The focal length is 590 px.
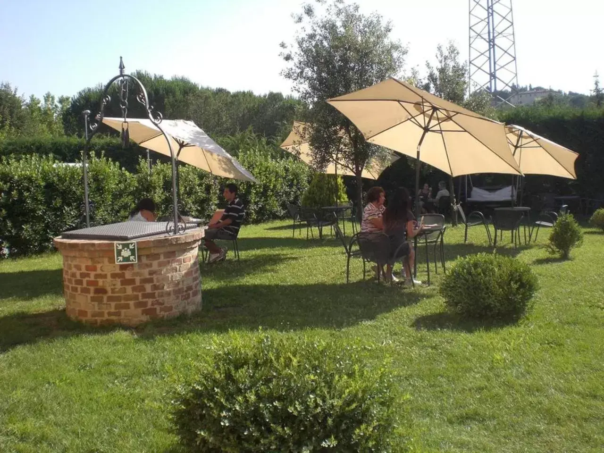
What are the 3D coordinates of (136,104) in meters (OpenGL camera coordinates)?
(-9.89, 7.27, -35.09)

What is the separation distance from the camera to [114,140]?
21984 mm

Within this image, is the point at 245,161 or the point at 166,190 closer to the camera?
the point at 166,190

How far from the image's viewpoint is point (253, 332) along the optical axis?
5.32 meters

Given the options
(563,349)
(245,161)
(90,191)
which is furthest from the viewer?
(245,161)

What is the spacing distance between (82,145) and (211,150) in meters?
15.2

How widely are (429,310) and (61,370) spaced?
371 centimetres

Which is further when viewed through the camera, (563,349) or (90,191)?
(90,191)

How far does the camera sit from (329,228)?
15.2m

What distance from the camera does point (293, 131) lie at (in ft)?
39.9

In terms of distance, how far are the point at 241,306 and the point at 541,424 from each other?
3.77m

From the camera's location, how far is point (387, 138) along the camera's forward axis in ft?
29.8

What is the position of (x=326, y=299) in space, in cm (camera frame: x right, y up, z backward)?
(29, -86, -689)

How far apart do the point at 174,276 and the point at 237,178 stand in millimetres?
4149

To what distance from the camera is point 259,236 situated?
13.7 metres

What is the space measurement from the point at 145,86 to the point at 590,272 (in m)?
32.8

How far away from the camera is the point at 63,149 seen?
2208 centimetres

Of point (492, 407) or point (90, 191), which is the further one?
point (90, 191)

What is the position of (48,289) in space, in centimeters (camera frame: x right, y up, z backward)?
(-333, -82, -771)

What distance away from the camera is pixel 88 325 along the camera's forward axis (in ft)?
18.5

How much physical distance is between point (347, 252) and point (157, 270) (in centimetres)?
312

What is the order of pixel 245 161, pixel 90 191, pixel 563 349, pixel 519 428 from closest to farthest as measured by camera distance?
1. pixel 519 428
2. pixel 563 349
3. pixel 90 191
4. pixel 245 161

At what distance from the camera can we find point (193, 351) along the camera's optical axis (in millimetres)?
4789
